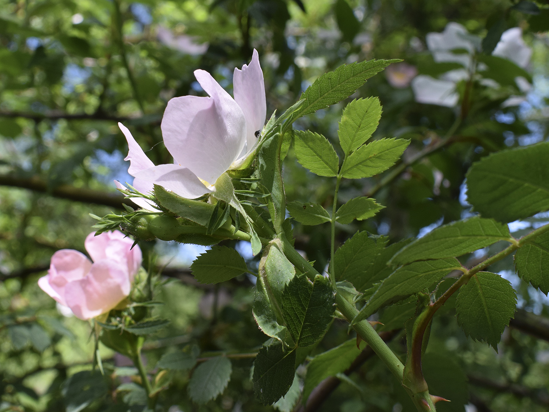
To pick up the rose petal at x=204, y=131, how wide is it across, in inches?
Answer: 0.8 in
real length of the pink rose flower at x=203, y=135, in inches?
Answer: 1.7 in
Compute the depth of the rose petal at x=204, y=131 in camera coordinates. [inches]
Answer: 5.4 in
